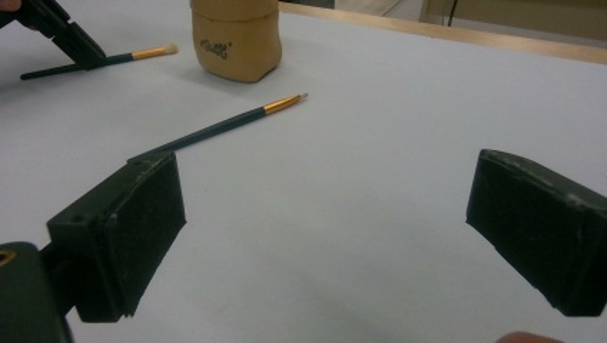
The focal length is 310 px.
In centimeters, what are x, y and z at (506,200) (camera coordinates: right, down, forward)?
(5.3, 0.8, 8.0)

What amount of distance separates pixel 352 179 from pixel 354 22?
0.343 meters

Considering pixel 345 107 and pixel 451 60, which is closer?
pixel 345 107

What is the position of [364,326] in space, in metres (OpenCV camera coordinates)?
(0.028, 0.070, 0.139)

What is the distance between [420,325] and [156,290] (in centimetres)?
12.7

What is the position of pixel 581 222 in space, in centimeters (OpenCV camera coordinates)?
(5.6, 1.0, 6.2)

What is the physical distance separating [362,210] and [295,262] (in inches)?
2.01

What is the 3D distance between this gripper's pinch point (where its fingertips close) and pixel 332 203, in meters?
0.080

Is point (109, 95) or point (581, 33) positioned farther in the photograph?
point (581, 33)

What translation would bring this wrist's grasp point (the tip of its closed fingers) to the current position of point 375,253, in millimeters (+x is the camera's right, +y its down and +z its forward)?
(30, 37, 52)

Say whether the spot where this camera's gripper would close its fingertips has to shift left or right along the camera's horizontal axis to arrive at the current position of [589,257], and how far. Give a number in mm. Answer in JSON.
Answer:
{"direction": "right", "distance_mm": 49}

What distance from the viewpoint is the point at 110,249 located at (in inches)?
2.37

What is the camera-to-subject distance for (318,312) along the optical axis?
14.4cm

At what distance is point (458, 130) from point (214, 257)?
195 millimetres

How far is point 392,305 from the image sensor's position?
145mm

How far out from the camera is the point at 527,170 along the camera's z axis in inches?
2.99

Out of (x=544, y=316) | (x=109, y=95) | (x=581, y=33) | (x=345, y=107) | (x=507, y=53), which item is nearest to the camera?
(x=544, y=316)

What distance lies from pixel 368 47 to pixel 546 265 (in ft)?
1.047

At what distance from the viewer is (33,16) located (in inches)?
11.12

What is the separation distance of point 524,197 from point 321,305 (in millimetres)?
102

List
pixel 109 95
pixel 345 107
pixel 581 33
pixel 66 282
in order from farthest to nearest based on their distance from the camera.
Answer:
pixel 581 33 → pixel 109 95 → pixel 345 107 → pixel 66 282

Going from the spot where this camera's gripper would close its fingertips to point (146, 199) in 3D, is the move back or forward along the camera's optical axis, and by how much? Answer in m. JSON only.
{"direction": "back", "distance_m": 0.040}

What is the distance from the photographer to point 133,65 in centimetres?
33.9

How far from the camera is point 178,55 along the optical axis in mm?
352

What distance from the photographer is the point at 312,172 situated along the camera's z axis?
21.1 centimetres

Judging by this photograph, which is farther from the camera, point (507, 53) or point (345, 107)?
point (507, 53)

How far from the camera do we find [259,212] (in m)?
0.188
